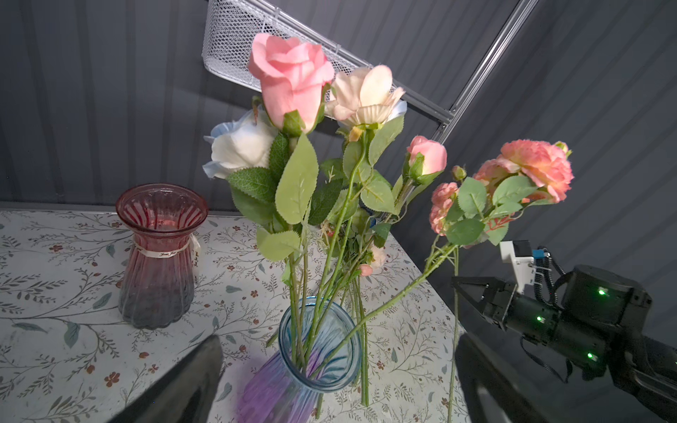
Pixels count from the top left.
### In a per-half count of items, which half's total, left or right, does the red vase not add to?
Right

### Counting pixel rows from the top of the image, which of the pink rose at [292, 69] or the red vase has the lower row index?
The pink rose

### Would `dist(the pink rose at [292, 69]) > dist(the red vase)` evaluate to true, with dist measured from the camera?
No

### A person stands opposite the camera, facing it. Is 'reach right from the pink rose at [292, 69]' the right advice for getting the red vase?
Yes

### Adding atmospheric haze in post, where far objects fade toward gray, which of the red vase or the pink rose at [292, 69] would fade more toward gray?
The red vase

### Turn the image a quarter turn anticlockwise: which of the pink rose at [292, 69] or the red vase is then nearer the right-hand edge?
The red vase

